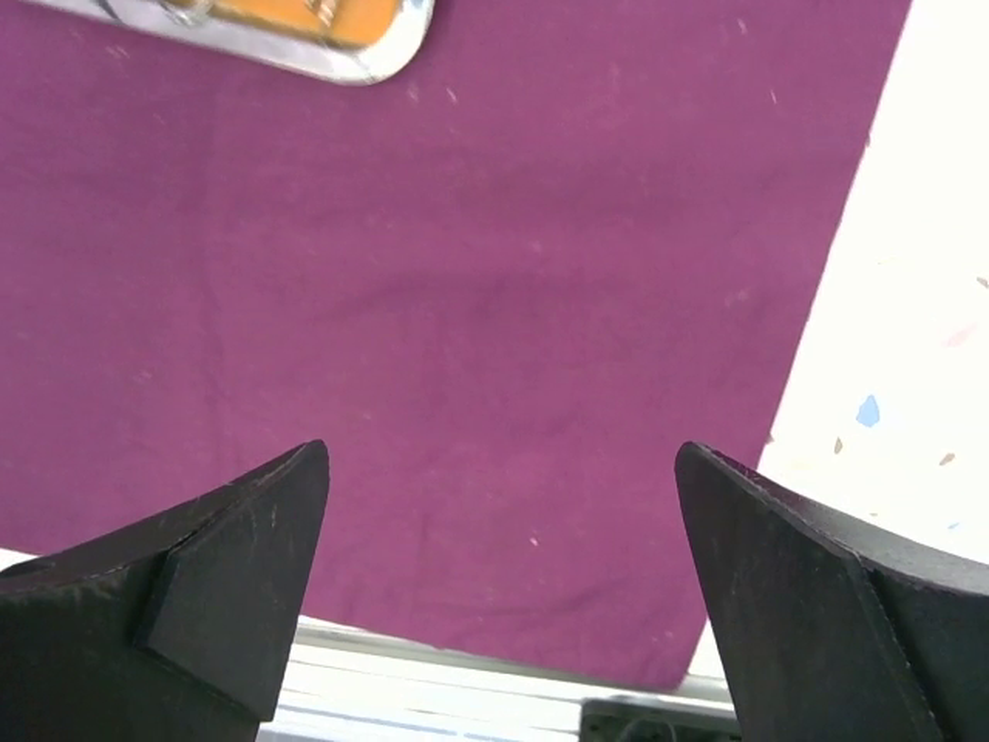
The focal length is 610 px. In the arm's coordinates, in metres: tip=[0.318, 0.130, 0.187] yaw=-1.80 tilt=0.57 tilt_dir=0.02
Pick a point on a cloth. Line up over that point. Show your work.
Cloth: pixel (519, 266)
Going straight down, the gripper lands at: (558, 308)
Gap right in the picture ≈ -0.020 m
Gap up in the picture ≈ 0.021 m
Picture right, in the arm's axes = (cos(yaw), sin(yaw)) = (cos(-1.80), sin(-1.80)) = (-0.227, -0.974)
Picture up, in the arm's axes = (-sin(yaw), cos(yaw)) = (0.974, -0.227)
Move = gap right * picture right + gap up * picture up = -0.020 * (-0.227, -0.974) + 0.021 * (0.974, -0.227) = (0.025, 0.015) m
Goal = tip + move = (0.318, 0.130) + (0.025, 0.015) = (0.343, 0.145) m
Distance to move = sqrt(0.025^2 + 0.015^2) = 0.029 m
Lined up to begin with (within 0.02 m)? 0.029 >= 0.02, so no
